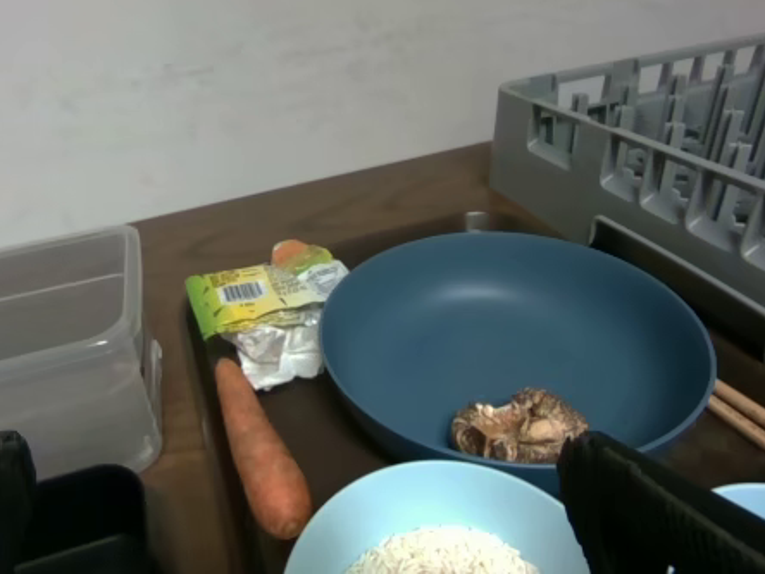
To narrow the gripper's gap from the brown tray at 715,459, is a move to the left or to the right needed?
right

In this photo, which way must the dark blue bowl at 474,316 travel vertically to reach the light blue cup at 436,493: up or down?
down

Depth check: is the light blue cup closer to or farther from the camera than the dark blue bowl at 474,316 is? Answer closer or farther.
closer

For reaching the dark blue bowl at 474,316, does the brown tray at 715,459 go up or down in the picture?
up

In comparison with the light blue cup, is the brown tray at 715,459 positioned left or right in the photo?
right

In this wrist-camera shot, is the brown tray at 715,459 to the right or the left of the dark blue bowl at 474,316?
right

